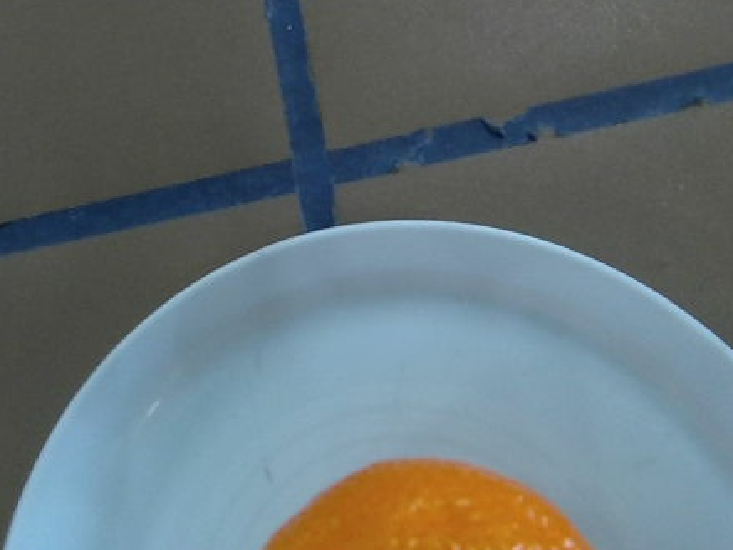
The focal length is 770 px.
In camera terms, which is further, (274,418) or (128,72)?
(128,72)

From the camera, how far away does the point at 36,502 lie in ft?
0.610

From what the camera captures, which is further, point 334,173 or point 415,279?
point 334,173

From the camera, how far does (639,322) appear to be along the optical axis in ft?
0.584

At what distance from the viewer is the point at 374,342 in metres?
0.193

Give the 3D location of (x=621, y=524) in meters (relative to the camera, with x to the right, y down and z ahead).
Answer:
(0.057, 0.056, 0.181)

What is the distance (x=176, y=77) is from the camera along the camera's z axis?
0.726ft

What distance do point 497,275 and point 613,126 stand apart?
0.054 metres

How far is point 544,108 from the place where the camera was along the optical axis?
0.206 m

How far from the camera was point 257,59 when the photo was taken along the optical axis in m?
0.219

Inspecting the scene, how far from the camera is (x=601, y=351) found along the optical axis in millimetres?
185

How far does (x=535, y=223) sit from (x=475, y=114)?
0.034 metres

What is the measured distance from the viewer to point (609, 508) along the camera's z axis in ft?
0.596

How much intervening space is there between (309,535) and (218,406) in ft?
0.127

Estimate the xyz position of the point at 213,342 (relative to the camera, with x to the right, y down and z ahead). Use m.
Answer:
(-0.038, 0.017, 0.193)

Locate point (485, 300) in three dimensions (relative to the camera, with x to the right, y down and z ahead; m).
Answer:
(0.029, 0.006, 0.189)

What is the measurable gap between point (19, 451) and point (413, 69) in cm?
15.0

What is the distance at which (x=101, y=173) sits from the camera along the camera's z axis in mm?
219

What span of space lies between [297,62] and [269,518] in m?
0.123

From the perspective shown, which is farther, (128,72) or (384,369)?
(128,72)

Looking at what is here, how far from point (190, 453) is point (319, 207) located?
7.2 centimetres
